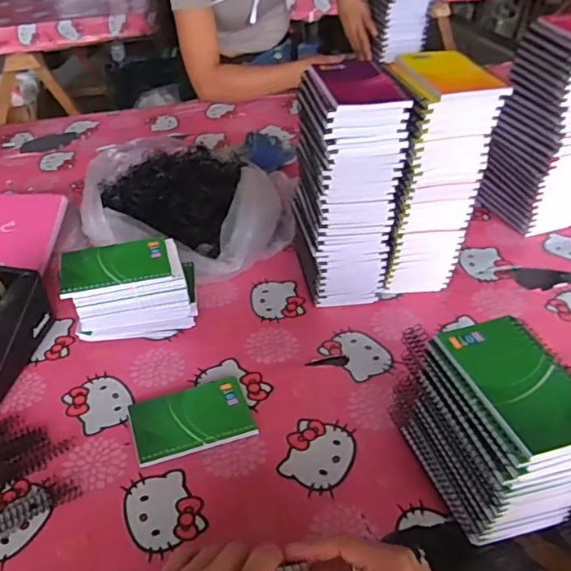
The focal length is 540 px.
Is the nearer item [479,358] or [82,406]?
[479,358]

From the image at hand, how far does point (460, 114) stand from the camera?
622mm

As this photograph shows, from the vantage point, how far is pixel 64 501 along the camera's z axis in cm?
52.5

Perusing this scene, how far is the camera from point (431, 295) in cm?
79.8

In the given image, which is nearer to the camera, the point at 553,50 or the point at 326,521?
the point at 326,521

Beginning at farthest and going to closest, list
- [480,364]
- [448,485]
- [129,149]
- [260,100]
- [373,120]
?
[260,100] → [129,149] → [373,120] → [448,485] → [480,364]

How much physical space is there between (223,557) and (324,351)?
0.350 metres

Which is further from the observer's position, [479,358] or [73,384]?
[73,384]

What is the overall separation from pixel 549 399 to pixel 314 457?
236 mm

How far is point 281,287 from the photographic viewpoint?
0.788 m

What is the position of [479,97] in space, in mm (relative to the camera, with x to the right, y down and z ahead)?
(205, -200, 610)

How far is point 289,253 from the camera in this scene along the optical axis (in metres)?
0.845

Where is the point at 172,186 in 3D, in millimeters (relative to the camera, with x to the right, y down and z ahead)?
(-176, -153, 825)

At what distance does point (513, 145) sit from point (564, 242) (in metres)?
0.175

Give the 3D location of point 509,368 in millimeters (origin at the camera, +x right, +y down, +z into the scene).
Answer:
(186, 71, 479)

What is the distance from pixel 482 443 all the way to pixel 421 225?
33.0 centimetres

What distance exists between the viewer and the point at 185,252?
75.2 cm

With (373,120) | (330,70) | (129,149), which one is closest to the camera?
(373,120)

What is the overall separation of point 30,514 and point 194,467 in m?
0.170

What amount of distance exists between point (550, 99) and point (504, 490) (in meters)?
0.577

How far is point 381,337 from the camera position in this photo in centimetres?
72.0

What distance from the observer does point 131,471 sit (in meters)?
0.556

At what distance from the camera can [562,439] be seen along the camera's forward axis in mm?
429
